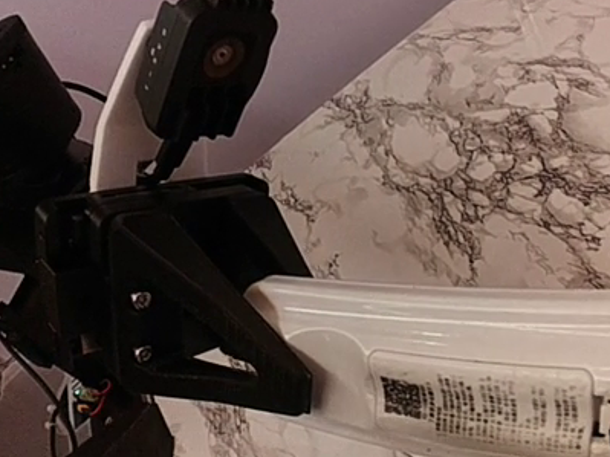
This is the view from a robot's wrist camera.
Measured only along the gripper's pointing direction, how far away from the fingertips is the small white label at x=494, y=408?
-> 1.3 centimeters
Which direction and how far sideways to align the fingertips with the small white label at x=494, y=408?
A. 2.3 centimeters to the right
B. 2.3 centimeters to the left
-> A. 2.3 centimeters to the right
